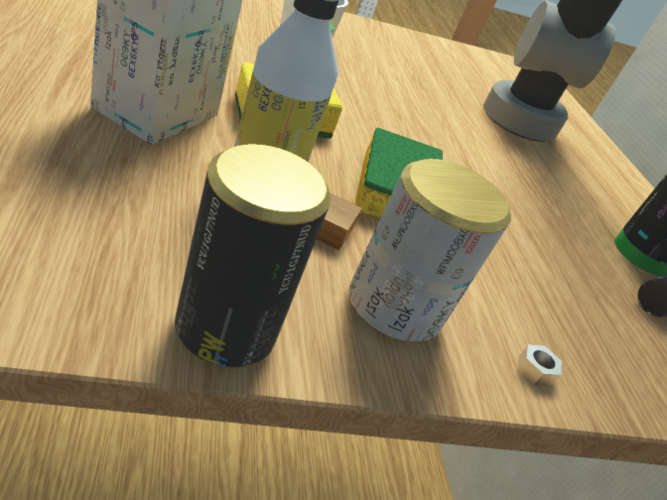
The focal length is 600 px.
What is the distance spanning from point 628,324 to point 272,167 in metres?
0.373

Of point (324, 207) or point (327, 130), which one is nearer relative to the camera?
point (324, 207)

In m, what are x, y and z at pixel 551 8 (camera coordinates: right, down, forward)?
(0.251, -0.280, 0.715)

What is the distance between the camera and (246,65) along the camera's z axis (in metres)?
0.598

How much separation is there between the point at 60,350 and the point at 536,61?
628 mm

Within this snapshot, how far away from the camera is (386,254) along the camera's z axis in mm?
393

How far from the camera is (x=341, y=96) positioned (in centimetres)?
70.5

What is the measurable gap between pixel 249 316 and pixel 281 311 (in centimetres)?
2.1

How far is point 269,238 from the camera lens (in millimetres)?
293

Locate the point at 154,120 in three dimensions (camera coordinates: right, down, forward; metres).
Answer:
(-0.150, -0.109, 0.495)

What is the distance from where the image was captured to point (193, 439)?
4.155 ft

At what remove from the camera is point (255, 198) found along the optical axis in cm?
28.9

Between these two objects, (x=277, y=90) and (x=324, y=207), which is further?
(x=277, y=90)

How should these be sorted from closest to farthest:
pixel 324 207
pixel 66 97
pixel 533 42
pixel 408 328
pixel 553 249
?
pixel 324 207, pixel 408 328, pixel 66 97, pixel 553 249, pixel 533 42

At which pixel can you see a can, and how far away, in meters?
(248, 252), 0.298 meters

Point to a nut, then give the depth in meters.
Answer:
(545, 367), 0.450 meters

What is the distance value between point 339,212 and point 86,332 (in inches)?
8.64

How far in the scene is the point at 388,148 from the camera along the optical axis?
1.867ft

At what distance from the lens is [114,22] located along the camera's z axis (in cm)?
46.8
